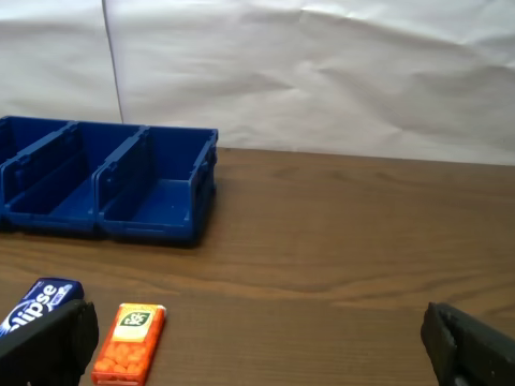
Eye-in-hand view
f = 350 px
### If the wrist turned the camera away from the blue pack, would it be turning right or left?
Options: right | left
right

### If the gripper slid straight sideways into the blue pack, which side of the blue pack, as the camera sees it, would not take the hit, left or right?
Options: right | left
left

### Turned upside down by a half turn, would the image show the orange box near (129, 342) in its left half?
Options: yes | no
no

